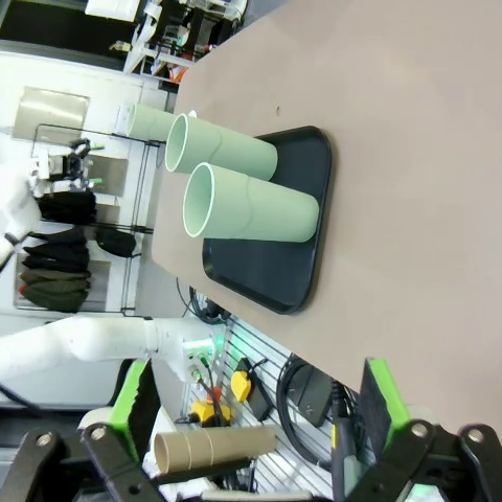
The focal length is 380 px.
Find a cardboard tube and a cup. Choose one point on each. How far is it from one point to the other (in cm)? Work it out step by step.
Cardboard tube: at (186, 450), depth: about 64.5 cm
Cup: at (228, 204), depth: about 40.4 cm
Gap in the image plane: about 42.6 cm
Depth gap = 64.5 - 40.4 = 24.1 cm
Distance = sqrt(gap in the image plane^2 + depth gap^2) = sqrt(42.6^2 + 24.1^2) = 48.9 cm
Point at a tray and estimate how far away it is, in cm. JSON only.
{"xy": [272, 274], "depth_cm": 56.6}
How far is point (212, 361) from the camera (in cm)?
97.7
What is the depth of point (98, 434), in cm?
9.1
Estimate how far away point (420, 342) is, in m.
0.338
